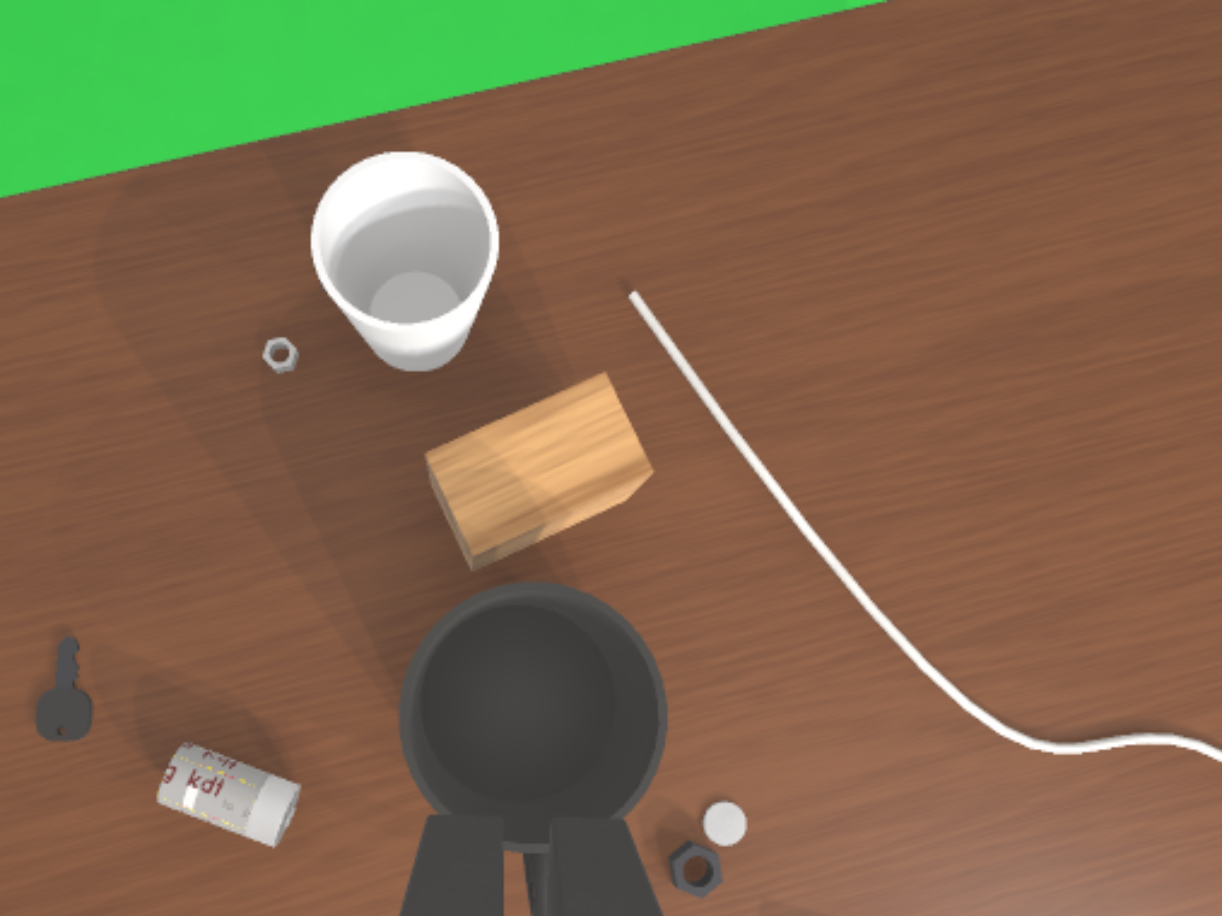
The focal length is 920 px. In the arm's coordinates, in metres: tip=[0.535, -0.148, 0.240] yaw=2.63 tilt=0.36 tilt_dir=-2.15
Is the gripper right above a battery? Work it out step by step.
Battery: at (227, 794)
Where the gripper would land: (478, 703)
Error right in the image ≈ -0.098 m
Error up in the image ≈ -0.036 m
Image right, in the arm's axes = (cos(yaw), sin(yaw)) = (cos(2.63), sin(2.63)) = (-0.872, 0.490)
Image up, in the arm's axes = (-sin(yaw), cos(yaw)) = (-0.490, -0.872)
Move = error right × image right + error up × image up = -0.098 × (-0.872, 0.490) + (-0.036) × (-0.490, -0.872) = (0.103, -0.017) m
New position = tip + move = (0.535, -0.148) + (0.103, -0.017) = (0.638, -0.165) m
Length of the move = √(0.103² + (-0.017)²) = 0.104 m
Lined up (within 0.02 m)? 0.104 ≥ 0.02, so no
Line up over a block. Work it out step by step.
Block: at (538, 471)
Where the gripper would land: (478, 703)
Error right in the image ≈ 0.019 m
Error up in the image ≈ 0.089 m
Image right, in the arm's axes = (cos(yaw), sin(yaw)) = (cos(2.63), sin(2.63)) = (-0.872, 0.490)
Image up, in the arm's axes = (-sin(yaw), cos(yaw)) = (-0.490, -0.872)
Move = error right × image right + error up × image up = 0.019 × (-0.872, 0.490) + 0.089 × (-0.490, -0.872) = (-0.060, -0.068) m
New position = tip + move = (0.535, -0.148) + (-0.060, -0.068) = (0.475, -0.216) m
Length of the move = √((-0.060)² + (-0.068)²) = 0.091 m
Already lined up (within 0.02 m)? 0.091 ≥ 0.02, so no
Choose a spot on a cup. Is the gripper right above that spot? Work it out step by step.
Cup: at (406, 254)
Where the gripper would land: (478, 703)
Error right in the image ≈ -0.035 m
Error up in the image ≈ 0.189 m
Image right, in the arm's axes = (cos(yaw), sin(yaw)) = (cos(2.63), sin(2.63)) = (-0.872, 0.490)
Image up, in the arm's axes = (-sin(yaw), cos(yaw)) = (-0.490, -0.872)
Move = error right × image right + error up × image up = -0.035 × (-0.872, 0.490) + 0.189 × (-0.490, -0.872) = (-0.062, -0.182) m
New position = tip + move = (0.535, -0.148) + (-0.062, -0.182) = (0.473, -0.330) m
Length of the move = √((-0.062)² + (-0.182)²) = 0.192 m
Lined up (within 0.02 m)? 0.192 ≥ 0.02, so no
